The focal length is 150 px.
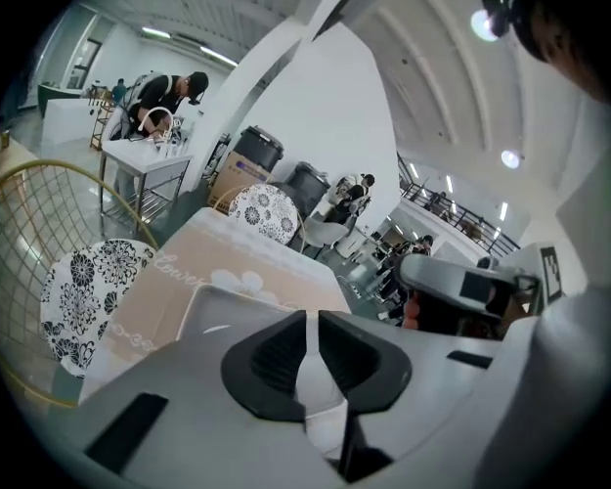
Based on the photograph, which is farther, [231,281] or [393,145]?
[393,145]

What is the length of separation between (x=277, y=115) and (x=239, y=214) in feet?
6.839

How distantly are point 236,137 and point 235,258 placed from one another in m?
2.400

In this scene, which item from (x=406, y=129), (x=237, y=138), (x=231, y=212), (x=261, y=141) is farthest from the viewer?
(x=406, y=129)

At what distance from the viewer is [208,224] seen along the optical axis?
1.271 feet

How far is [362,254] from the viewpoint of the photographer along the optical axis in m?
3.554

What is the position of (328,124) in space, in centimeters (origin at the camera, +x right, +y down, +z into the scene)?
(38.2, -199.0, 202.3)

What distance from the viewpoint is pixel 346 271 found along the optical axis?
304.0 centimetres

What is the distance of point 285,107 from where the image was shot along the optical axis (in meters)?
1.735

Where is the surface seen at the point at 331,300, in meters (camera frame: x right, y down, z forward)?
(0.095, 0.205, 0.514)

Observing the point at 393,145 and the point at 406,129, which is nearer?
the point at 393,145

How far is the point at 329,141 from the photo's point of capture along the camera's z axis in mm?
2197

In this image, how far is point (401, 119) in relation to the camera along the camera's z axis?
435.9cm

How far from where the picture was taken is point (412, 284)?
0.317 feet

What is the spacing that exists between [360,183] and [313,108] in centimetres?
146.7

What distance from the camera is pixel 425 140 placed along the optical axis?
14.281 ft

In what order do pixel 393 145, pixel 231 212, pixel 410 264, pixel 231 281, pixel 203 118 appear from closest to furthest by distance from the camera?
pixel 410 264
pixel 231 281
pixel 231 212
pixel 203 118
pixel 393 145

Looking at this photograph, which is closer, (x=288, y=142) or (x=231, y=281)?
(x=231, y=281)

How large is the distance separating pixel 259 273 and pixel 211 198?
1506mm

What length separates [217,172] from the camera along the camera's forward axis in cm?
203.0

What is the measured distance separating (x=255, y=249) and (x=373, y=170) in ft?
10.575

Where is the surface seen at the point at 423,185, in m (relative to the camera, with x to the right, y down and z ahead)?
(5.378, -2.676, 5.346)

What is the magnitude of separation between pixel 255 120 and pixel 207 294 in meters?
2.543
